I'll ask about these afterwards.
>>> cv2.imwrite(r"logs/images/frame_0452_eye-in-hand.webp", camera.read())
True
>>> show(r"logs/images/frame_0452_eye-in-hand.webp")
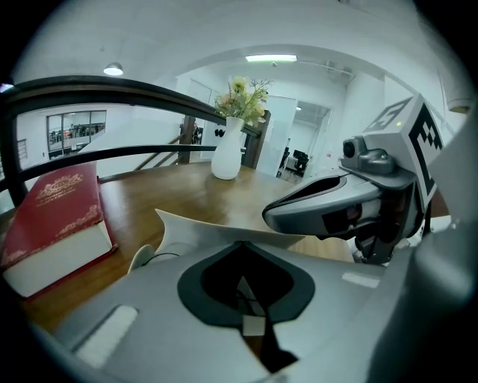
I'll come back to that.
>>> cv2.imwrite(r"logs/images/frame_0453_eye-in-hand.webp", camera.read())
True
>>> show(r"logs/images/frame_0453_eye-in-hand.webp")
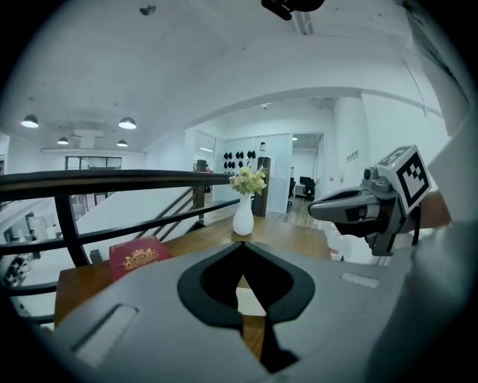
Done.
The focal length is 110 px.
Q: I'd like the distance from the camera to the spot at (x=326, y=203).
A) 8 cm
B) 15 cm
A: B)
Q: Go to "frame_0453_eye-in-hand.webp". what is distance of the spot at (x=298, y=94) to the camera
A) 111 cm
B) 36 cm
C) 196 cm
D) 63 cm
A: A)
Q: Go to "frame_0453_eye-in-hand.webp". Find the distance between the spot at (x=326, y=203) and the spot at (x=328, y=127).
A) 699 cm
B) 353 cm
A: B)
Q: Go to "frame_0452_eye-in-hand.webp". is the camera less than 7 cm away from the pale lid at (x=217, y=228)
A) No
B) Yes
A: A)
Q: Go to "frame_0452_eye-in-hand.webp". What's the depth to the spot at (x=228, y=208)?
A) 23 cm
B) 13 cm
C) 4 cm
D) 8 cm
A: A)
